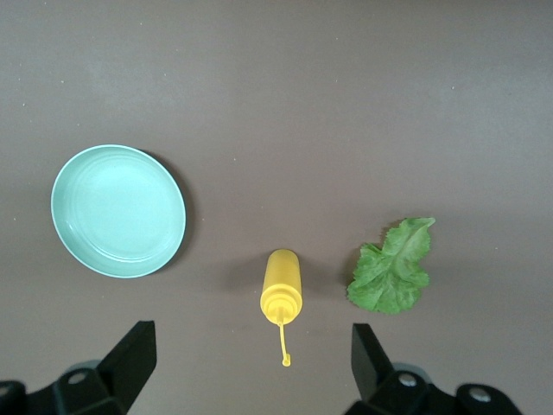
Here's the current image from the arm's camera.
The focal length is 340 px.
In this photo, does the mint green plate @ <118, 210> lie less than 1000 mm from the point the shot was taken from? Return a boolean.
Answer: True
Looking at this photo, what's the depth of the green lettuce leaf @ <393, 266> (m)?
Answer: 0.493 m
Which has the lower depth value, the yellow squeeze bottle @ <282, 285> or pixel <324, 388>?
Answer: The yellow squeeze bottle @ <282, 285>
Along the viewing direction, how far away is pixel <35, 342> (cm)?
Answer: 56.2 cm
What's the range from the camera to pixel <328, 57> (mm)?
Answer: 449 mm
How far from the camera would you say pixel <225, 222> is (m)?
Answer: 0.503 m
